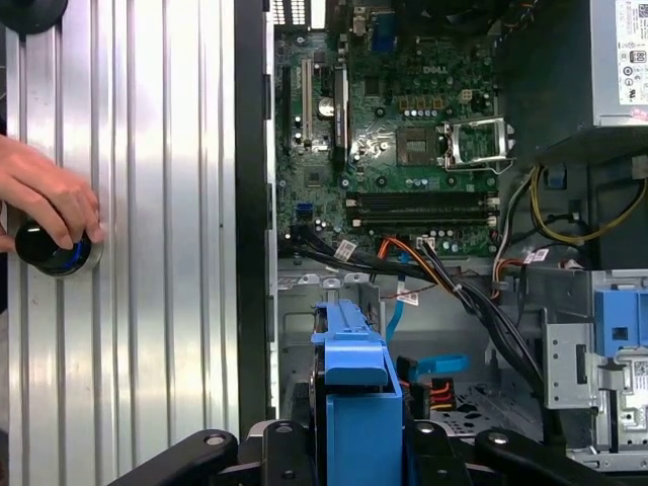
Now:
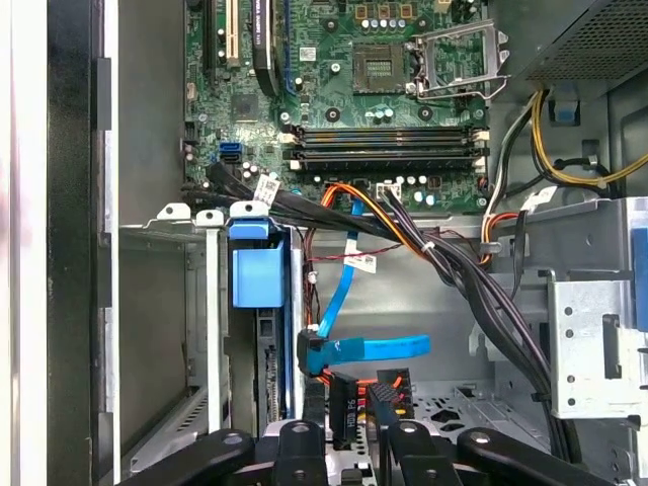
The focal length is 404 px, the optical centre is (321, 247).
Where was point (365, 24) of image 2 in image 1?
[406, 113]
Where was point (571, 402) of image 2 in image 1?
[556, 399]
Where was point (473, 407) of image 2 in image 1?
[486, 401]
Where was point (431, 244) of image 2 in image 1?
[459, 286]
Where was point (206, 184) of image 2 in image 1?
[287, 236]
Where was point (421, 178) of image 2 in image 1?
[449, 232]
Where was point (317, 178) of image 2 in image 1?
[371, 232]
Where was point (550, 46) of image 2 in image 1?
[545, 148]
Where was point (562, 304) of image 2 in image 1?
[551, 338]
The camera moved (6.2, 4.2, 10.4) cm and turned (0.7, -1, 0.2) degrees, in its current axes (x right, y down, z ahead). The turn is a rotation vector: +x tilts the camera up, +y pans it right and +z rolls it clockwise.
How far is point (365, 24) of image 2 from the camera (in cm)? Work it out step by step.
Match in image 1: (406, 113)
Lens distortion: small
Corrected for the turn = (406, 113) rotated by (-0.7, 1, -0.2) degrees = (413, 118)
Disparity in y = 118 - 24 = 94 px
Pixels from centre = 118 - 247 = -129 px
Depth = (focal length * move down - pixels from centre * move ahead) / disparity = (404 * 4.2 - (-129) * 10.4) / 94 = (1696.8 - (-1341.6)) / 94 = 3038.4 / 94 = 32.3 cm
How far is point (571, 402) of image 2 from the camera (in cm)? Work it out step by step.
Match in image 1: (556, 399)
Lens distortion: small
Corrected for the turn = (556, 399) rotated by (-0.7, 1, -0.2) degrees = (567, 405)
Disparity in x = 567 - 571 = -4 px, too small to triangulate
Estimated depth ≈ 17.6 cm
